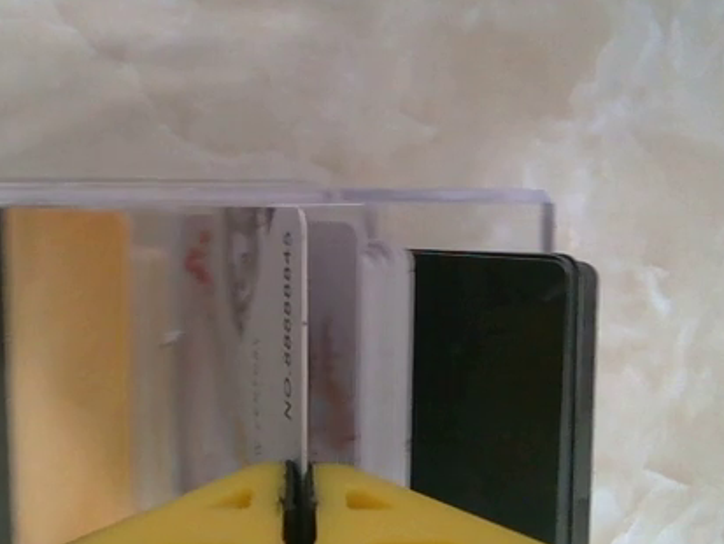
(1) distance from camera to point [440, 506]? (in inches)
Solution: Roughly 3 in.
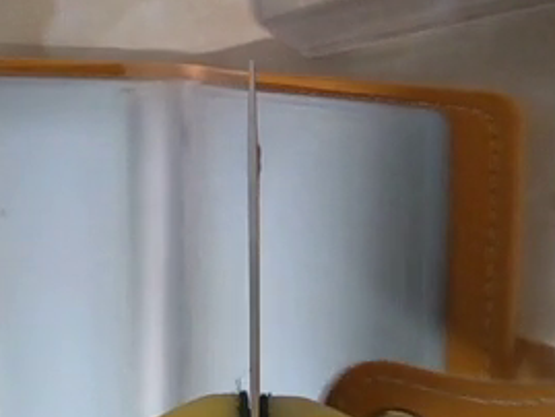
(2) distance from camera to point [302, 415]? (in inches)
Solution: Roughly 3 in.
